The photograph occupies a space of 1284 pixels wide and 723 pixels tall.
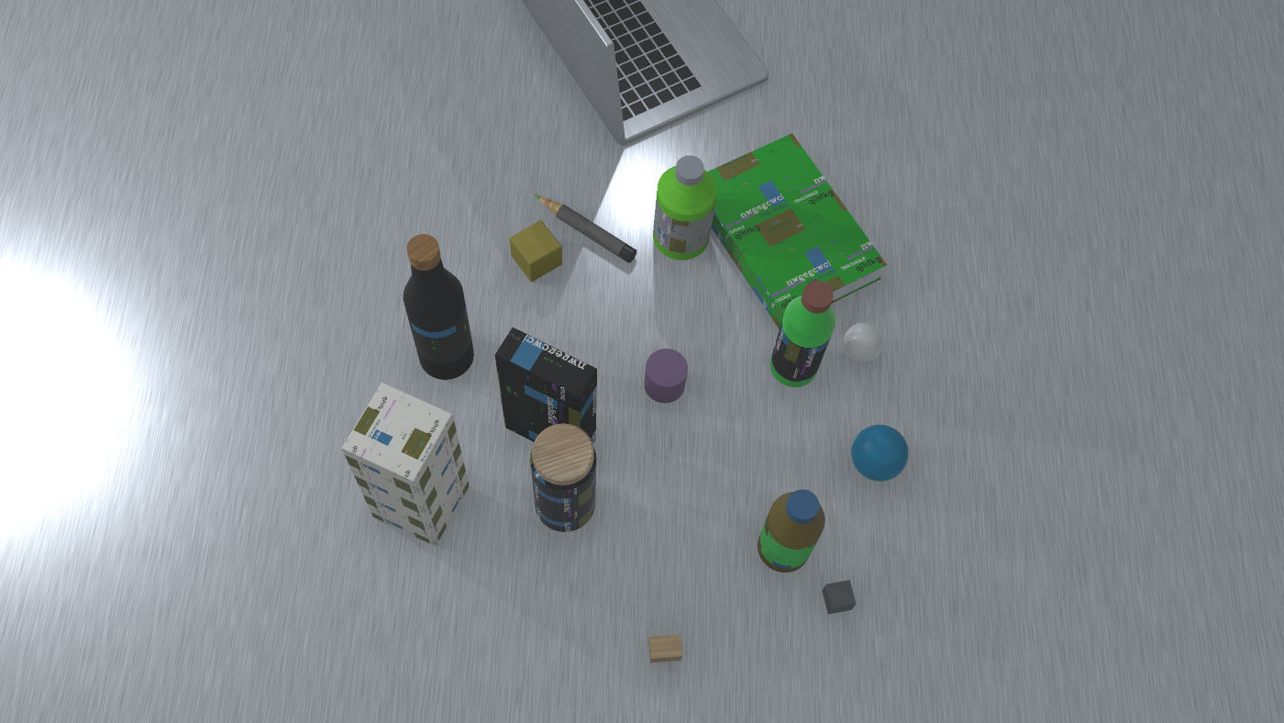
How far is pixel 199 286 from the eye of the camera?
144.1 centimetres

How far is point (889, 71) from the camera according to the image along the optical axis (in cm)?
160.9

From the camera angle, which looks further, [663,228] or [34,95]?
[34,95]

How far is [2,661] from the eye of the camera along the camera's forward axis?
125.7 centimetres

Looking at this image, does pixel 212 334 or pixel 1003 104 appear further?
pixel 1003 104

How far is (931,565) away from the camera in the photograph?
1.337 metres

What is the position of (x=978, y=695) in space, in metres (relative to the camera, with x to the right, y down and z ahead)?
(0.333, 0.330, 1.281)

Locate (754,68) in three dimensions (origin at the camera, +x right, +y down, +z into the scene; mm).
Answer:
(138, -360, 1587)

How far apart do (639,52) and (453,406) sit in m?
0.513

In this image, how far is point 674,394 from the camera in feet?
4.556

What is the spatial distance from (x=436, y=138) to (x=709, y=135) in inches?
12.87

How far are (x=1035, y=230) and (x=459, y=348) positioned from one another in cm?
68.9

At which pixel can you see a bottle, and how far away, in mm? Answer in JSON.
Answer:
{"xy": [437, 312], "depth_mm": 1272}

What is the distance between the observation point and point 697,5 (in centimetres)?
162.6

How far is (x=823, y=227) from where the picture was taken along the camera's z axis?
146.9 centimetres

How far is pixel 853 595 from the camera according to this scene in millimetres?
1294

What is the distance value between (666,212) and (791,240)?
6.07 inches

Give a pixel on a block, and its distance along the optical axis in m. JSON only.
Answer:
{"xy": [838, 596], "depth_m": 1.293}

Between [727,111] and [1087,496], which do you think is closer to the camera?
[1087,496]
